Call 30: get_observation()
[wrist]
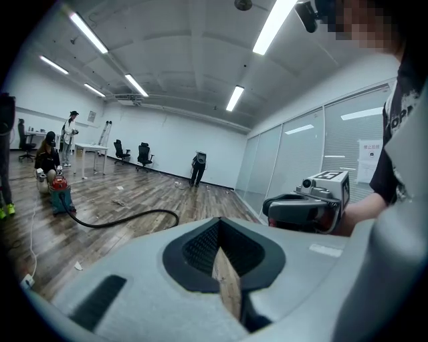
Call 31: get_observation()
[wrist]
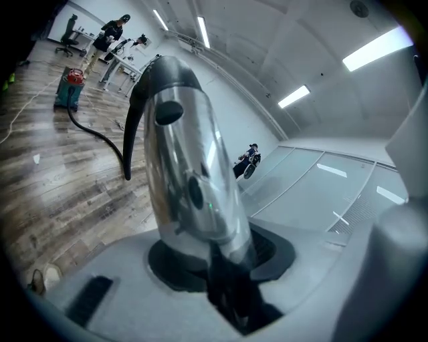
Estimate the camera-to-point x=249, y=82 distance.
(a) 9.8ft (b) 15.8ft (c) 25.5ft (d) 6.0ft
a
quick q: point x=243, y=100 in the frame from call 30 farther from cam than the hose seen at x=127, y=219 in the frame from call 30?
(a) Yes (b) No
a
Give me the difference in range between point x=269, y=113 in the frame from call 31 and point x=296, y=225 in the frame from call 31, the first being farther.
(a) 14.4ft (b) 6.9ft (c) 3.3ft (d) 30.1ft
b
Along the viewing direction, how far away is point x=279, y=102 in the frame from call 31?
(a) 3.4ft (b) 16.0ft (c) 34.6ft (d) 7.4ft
d
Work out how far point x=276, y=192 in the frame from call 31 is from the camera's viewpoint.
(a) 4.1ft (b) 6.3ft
b
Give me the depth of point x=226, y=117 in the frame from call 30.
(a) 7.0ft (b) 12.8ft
b
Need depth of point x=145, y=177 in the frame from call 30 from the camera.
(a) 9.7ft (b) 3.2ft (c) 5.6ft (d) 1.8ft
a
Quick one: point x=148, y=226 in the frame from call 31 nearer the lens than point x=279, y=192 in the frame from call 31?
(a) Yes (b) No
a
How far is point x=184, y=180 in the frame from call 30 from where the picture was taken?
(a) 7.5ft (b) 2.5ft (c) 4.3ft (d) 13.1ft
d
